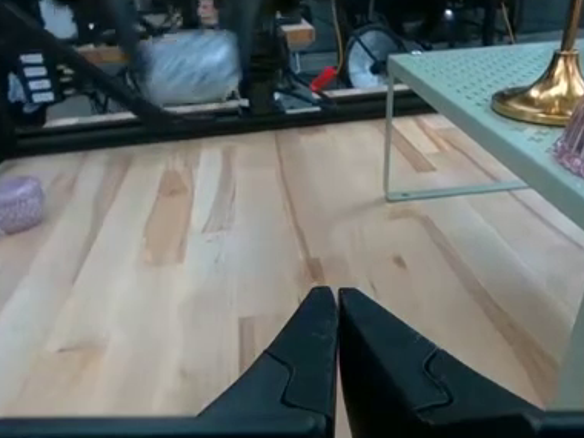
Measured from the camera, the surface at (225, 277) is 15.6 in away.
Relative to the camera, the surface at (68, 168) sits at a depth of 25.4 in.
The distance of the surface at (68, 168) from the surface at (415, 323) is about 19.8 in.
